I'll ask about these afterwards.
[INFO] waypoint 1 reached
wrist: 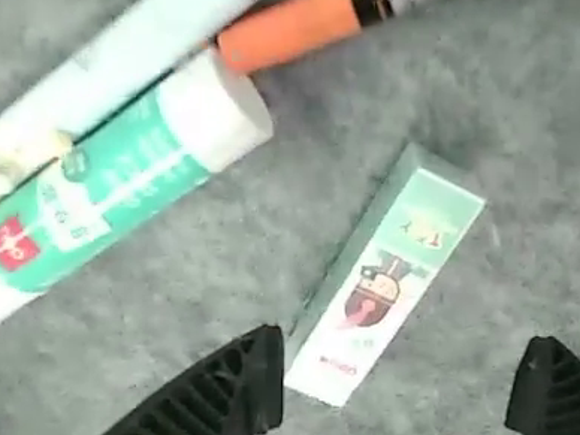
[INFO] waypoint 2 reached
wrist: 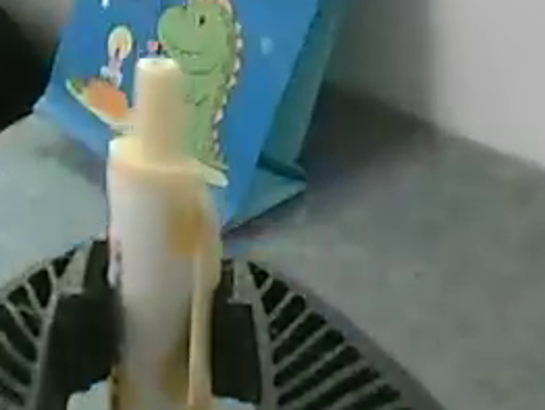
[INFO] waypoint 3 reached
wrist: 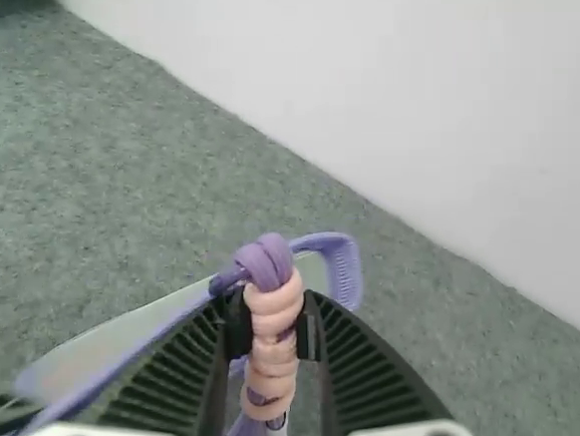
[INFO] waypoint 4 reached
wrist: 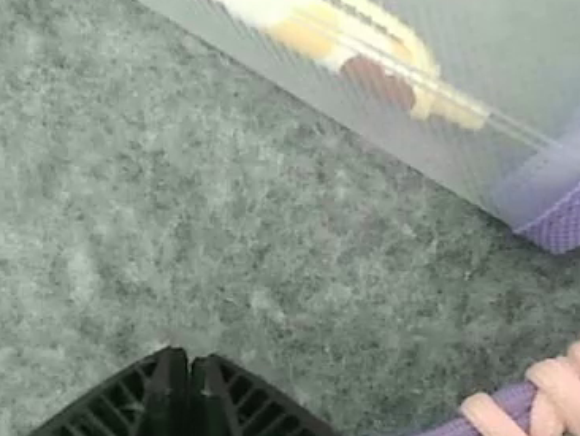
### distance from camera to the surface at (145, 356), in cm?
About 13.4 centimeters

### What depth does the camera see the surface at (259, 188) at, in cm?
About 14.1 centimeters

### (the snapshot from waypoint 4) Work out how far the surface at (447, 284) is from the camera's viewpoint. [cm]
About 14.0 centimeters

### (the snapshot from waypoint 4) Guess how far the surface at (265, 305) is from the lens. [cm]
About 13.7 centimeters

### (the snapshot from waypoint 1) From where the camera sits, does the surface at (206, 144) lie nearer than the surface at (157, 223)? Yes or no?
Yes

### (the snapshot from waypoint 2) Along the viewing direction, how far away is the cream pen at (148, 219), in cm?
About 11.7 centimeters

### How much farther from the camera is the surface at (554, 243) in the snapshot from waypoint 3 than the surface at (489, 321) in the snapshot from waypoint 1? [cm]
27.8 centimeters

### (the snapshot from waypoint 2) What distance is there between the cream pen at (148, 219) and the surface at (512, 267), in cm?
About 38.0 centimeters

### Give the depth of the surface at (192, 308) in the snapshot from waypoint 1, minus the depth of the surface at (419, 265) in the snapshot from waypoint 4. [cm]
2.2 centimeters

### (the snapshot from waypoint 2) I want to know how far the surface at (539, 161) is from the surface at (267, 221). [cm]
About 15.7 centimeters

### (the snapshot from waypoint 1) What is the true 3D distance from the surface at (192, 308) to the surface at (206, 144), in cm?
About 5.3 centimeters

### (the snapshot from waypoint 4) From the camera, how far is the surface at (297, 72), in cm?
About 14.5 centimeters

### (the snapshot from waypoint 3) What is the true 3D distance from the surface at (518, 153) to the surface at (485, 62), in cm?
About 8.8 centimeters

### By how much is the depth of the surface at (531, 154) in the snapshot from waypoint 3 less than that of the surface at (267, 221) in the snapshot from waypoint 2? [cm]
13.1 centimeters

